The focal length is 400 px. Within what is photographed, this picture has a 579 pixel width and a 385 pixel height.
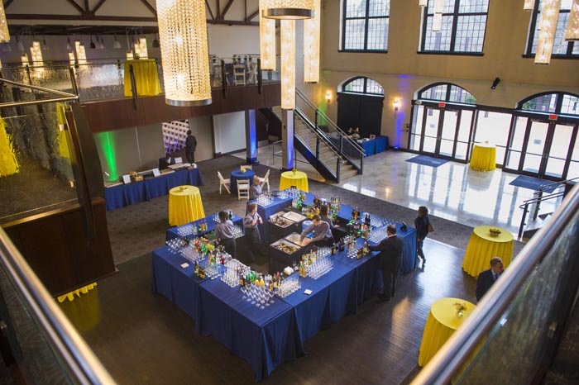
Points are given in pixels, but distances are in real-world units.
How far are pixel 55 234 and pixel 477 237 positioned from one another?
7.80 m

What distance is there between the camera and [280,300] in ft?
21.4

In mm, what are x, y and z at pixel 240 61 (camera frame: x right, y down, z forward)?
(-1786, -4759, 14625)

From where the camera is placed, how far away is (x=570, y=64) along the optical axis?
1431 cm

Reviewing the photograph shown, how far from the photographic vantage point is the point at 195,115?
1366 cm

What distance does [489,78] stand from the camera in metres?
16.4

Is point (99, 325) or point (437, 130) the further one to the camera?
point (437, 130)

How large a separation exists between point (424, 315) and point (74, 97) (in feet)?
22.1

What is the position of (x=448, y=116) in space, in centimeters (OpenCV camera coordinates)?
(714, -343, 1806)

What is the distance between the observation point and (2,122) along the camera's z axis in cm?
435

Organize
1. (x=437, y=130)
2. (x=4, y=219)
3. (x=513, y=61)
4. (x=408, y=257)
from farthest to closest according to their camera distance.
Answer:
1. (x=437, y=130)
2. (x=513, y=61)
3. (x=408, y=257)
4. (x=4, y=219)

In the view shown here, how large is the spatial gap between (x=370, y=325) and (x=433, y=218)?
18.0 ft

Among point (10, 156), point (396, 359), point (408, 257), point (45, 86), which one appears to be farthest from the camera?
point (45, 86)

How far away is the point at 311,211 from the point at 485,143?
10535 millimetres

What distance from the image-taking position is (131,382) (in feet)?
20.0

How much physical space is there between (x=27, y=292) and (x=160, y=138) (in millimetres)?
16007

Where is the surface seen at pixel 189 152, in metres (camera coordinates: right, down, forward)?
(-3.93, -1.57, 15.77)

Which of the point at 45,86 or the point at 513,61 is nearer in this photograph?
the point at 45,86

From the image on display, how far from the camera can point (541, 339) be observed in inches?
87.6

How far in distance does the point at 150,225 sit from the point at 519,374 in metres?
10.7

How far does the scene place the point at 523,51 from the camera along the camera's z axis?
1533 centimetres

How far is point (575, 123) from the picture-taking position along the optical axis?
48.1 ft

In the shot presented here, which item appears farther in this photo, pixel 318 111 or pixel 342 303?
pixel 318 111
